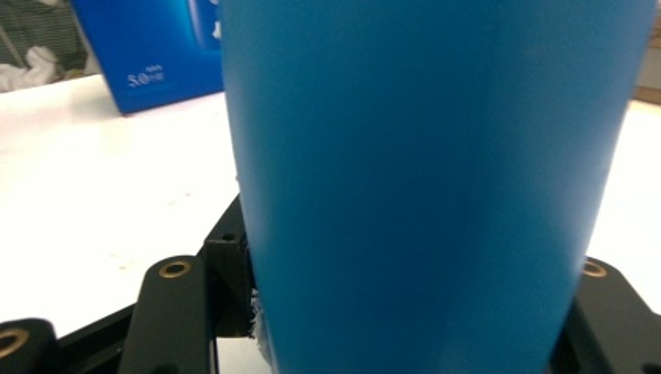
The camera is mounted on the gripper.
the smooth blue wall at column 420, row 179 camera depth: 42mm
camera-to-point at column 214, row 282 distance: 81mm
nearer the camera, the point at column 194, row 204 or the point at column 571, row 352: the point at column 571, row 352
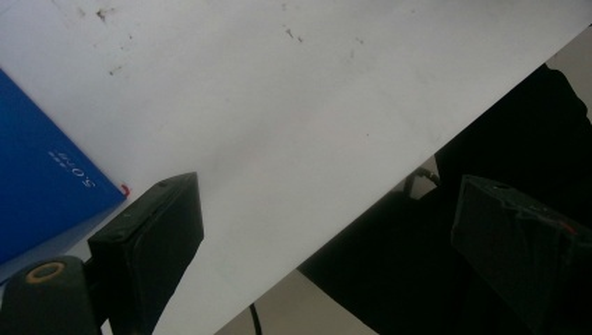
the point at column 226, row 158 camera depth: 255mm
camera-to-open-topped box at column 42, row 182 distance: 180mm
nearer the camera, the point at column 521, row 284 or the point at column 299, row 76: the point at column 521, row 284
